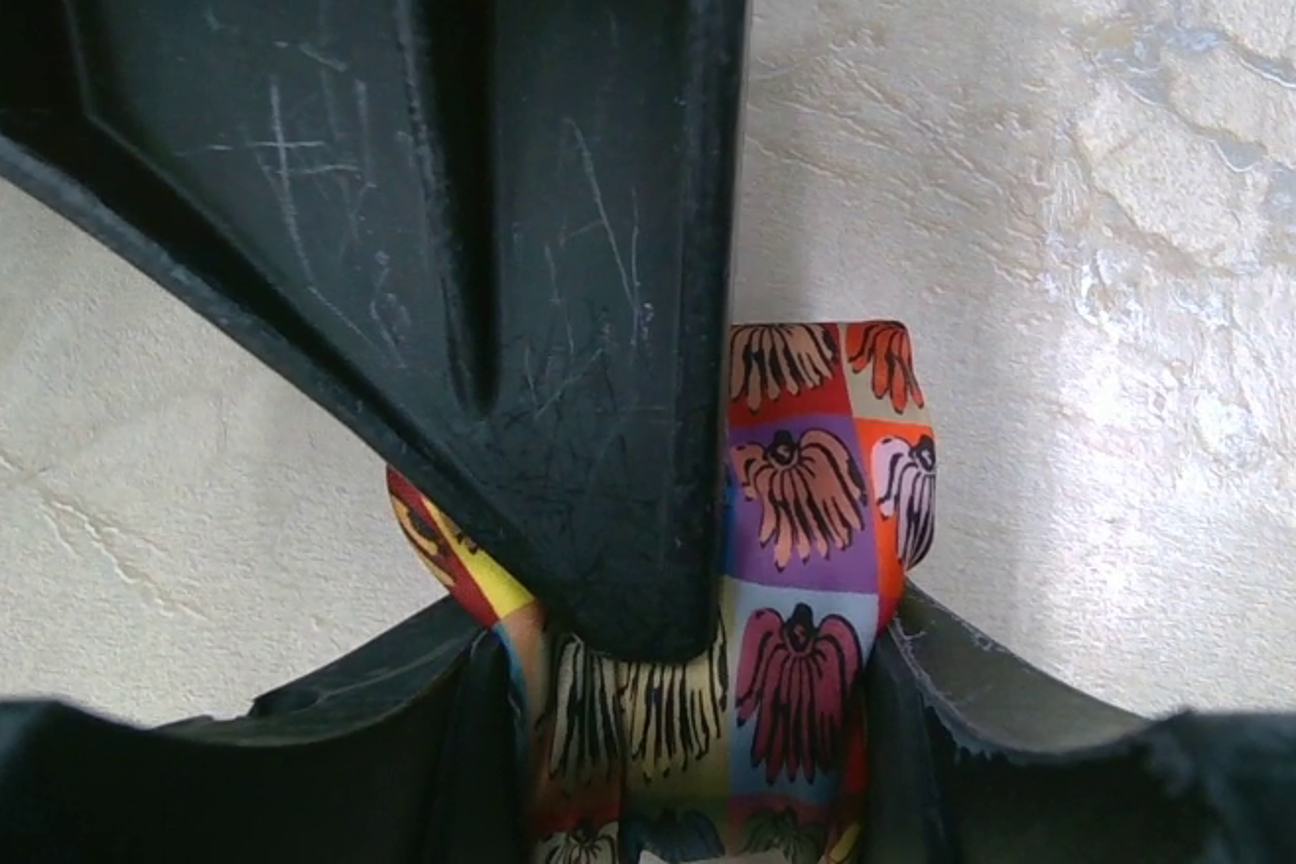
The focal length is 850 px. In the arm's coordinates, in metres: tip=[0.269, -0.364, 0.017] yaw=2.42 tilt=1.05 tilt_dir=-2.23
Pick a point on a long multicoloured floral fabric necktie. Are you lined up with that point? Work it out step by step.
Long multicoloured floral fabric necktie: pixel (692, 760)
Going straight down, the gripper lands at: (719, 537)
Offset right in the picture ~ 0.005 m (measured in the arm's xy plane; from this camera angle, the point appears left of the landing spot)
Offset up in the picture ~ -0.028 m
Picture right, in the arm's axes = (cos(yaw), sin(yaw)) = (cos(2.42), sin(2.42)) = (-0.751, 0.661)
Picture up, in the arm's axes = (-sin(yaw), cos(yaw)) = (-0.661, -0.751)
Move = offset right * picture right + offset up * picture up = 0.005 * (-0.751, 0.661) + (-0.028) * (-0.661, -0.751) = (0.015, 0.024) m
New position = tip + move = (0.269, -0.364) + (0.015, 0.024) = (0.284, -0.340) m
Length of the move = sqrt(0.015**2 + 0.024**2) = 0.028 m
Lined up (within 0.02 m)? 0.028 >= 0.02, so no
